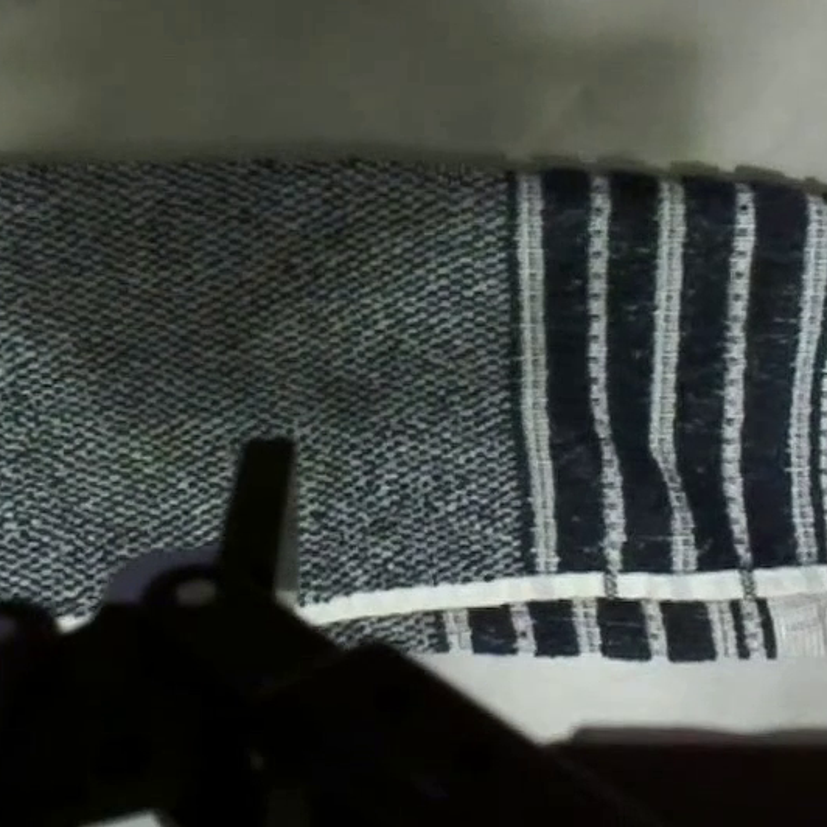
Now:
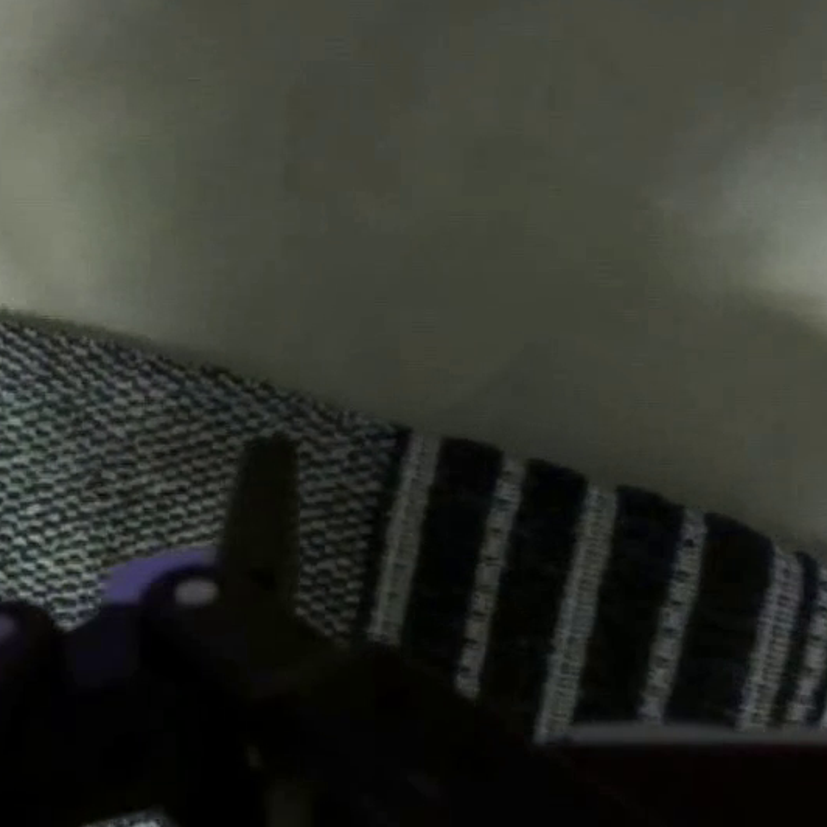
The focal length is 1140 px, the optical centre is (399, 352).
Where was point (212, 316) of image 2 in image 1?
[332, 115]
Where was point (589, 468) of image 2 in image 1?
[657, 170]
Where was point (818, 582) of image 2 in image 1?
out of view
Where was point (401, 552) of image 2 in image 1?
[532, 264]
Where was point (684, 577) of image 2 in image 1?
[745, 233]
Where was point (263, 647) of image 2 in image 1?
on the gripper
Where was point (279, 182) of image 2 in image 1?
out of view
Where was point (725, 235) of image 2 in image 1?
out of view
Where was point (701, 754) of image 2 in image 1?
on the gripper
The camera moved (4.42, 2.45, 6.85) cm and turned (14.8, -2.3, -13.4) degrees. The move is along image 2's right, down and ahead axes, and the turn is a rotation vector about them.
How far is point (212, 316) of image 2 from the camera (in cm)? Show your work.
In image 1: (332, 115)
Lens distortion: small
With the camera's turn undone = (332, 115) rotated by (-14.8, 2.3, 13.4) degrees = (400, 407)
Shift in x = 400 - 212 = 188 px
Pixels from centre = 400 - 399 = 1 px
Depth = (focal length · move right - pixels from centre · move ahead) / shift = (1140 · 4.42 - 1 · 6.85) / 188 = (5038.8 - 6.85) / 188 = 5031.95 / 188 = 26.8 cm
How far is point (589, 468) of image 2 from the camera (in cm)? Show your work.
In image 1: (657, 170)
Lens distortion: small
With the camera's turn undone = (657, 170) rotated by (-14.8, 2.3, 13.4) degrees = (706, 534)
Shift in x = 706 - 589 = 117 px
Pixels from centre = 706 - 399 = 307 px
Depth = (focal length · move right - pixels from centre · move ahead) / shift = (1140 · 4.42 - 307 · 6.85) / 117 = (5038.8 - 2102.95) / 117 = 2935.85 / 117 = 25.1 cm
